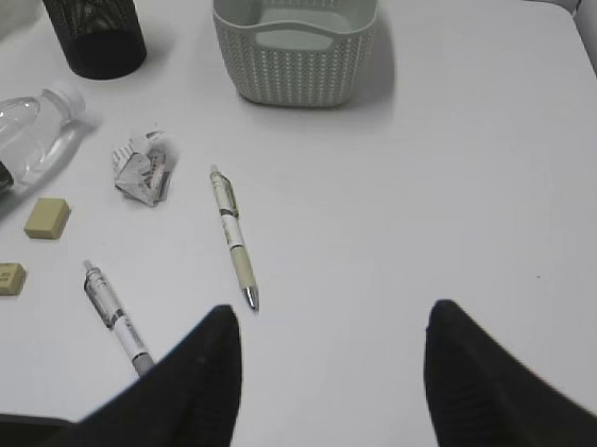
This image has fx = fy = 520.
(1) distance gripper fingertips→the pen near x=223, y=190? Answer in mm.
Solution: 335 mm.
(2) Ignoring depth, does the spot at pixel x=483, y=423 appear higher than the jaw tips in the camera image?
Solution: No.
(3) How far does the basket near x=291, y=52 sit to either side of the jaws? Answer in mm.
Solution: Left by 32 mm.
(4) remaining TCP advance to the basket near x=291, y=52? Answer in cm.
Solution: 37.3 cm.
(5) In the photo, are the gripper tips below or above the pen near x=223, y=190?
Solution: Below.
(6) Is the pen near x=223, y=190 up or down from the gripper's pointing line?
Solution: Down.
